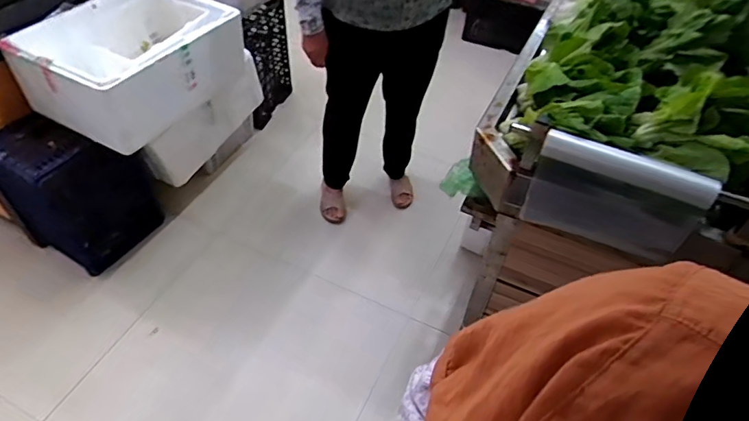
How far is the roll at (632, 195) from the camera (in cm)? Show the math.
Endpoints: (533, 172), (698, 224)
Physical size: about 32.4 cm
Size in the image = sqrt((698 - 533)^2 + (224 - 172)^2) = 173 px
Focal length: about 490 px
Depth = focal length * physical size / size in the image = 490 * 32.4 / 173 = 91.8 cm
